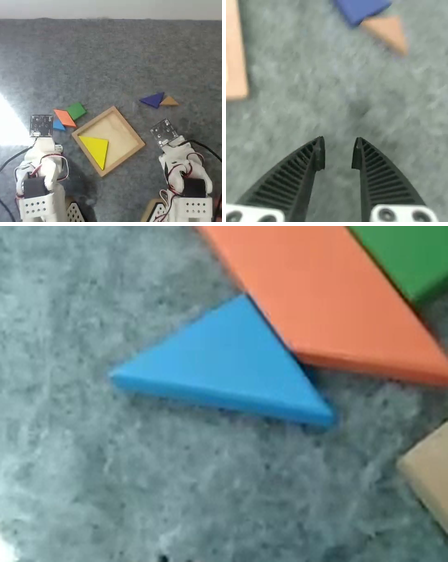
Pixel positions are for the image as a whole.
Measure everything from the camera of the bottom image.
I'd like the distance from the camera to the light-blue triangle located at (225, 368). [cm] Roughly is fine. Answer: Its depth is about 14 centimetres.
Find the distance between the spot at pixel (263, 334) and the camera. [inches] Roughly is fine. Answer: Around 6 inches.
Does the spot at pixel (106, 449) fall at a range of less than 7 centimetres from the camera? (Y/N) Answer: N.
